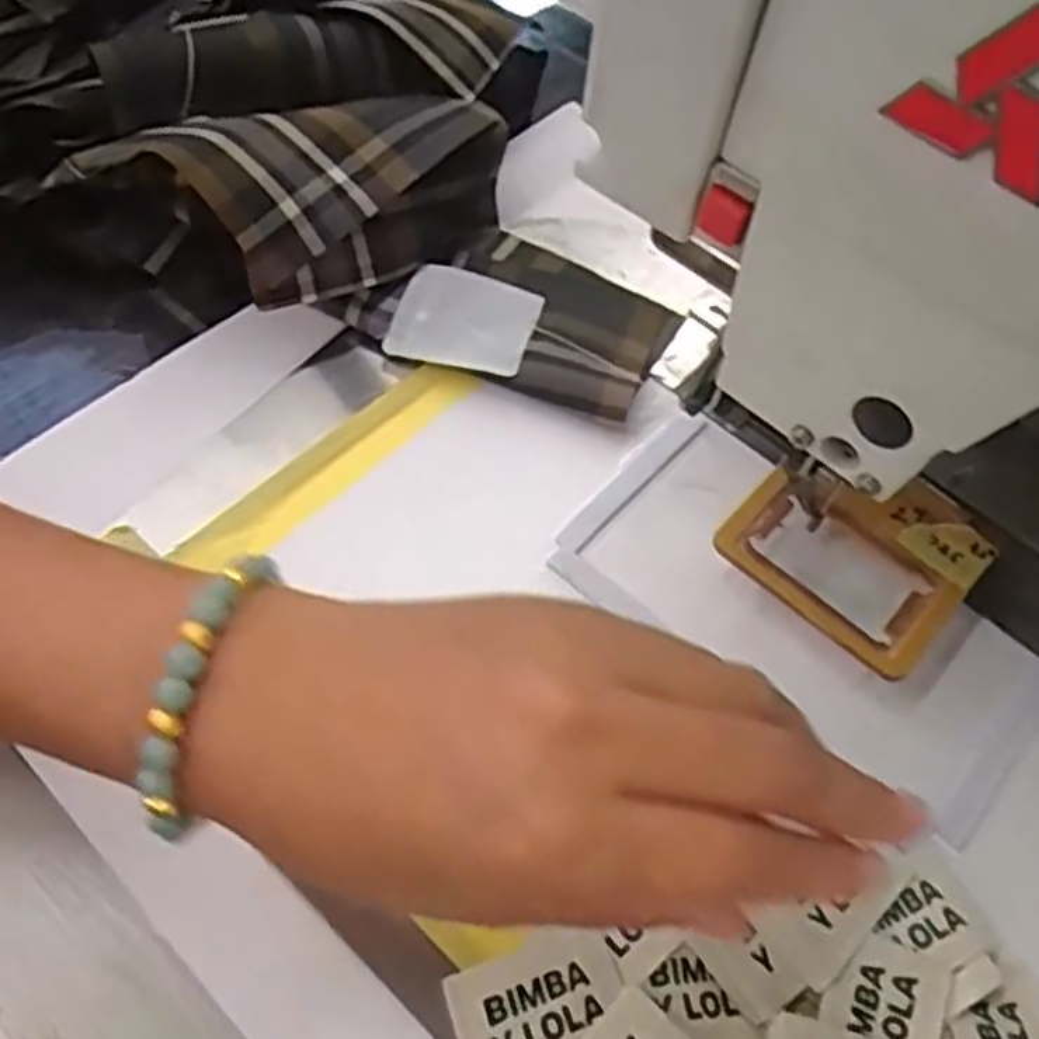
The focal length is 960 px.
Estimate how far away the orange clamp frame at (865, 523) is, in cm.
35.1
